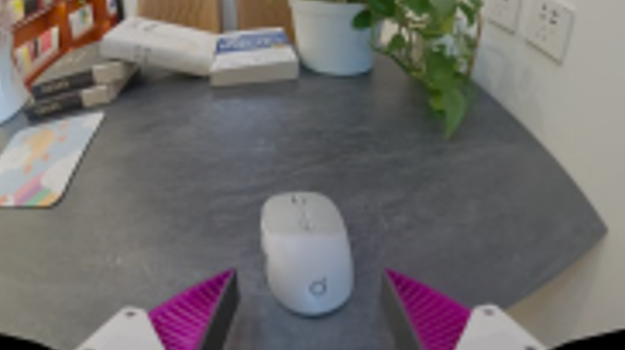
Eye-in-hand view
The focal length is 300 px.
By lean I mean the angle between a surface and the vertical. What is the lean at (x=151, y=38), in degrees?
68
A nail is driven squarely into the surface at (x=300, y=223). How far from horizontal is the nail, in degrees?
79
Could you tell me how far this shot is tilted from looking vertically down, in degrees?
47
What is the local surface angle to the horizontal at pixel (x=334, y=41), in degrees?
82
